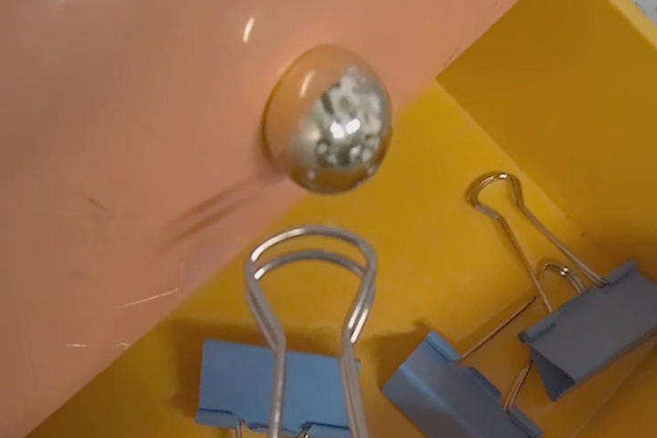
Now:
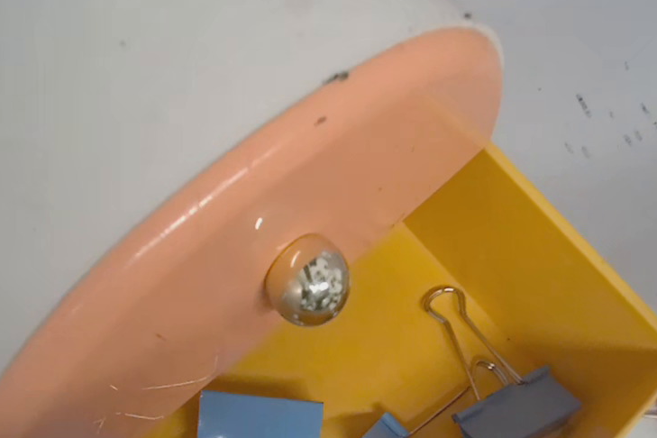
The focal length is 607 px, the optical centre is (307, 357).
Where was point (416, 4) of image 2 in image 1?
out of view
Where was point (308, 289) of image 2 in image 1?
[329, 132]
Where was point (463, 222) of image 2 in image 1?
[531, 80]
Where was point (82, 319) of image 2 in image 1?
out of view
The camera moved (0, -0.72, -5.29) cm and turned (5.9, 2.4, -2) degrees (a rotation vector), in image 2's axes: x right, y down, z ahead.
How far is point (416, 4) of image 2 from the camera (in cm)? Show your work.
Same point in image 1: out of view, so can't triangulate
Depth by eye ≈ 14.1 cm
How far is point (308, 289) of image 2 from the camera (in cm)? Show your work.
Same point in image 1: (329, 132)
Lens distortion: small, but non-square pixels can throw off triangulation
Depth by eye ≈ 15.5 cm
